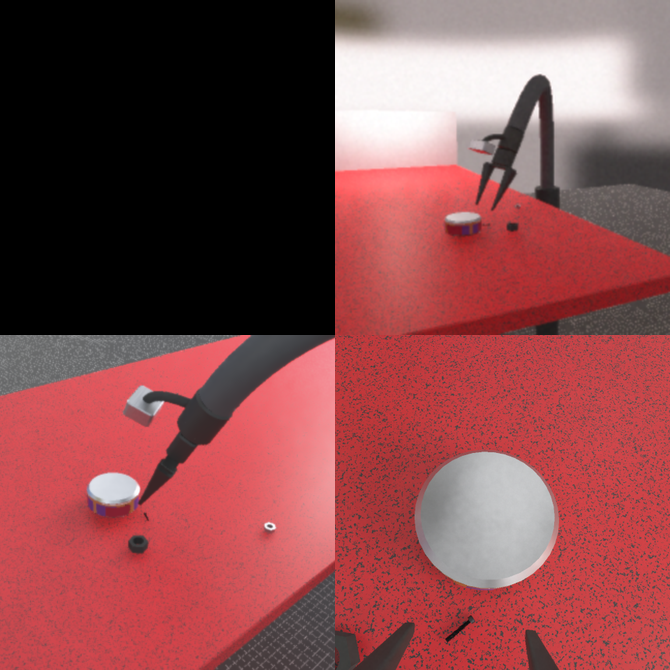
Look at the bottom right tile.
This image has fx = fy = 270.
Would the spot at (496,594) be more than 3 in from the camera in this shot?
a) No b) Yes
b)
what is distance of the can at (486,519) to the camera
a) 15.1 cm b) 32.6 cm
a)
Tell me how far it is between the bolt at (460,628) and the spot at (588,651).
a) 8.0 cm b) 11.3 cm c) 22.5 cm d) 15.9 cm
a)
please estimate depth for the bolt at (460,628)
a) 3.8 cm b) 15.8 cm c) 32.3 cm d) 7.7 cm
b)
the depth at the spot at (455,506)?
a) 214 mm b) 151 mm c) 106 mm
b)
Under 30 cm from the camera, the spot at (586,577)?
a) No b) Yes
b)
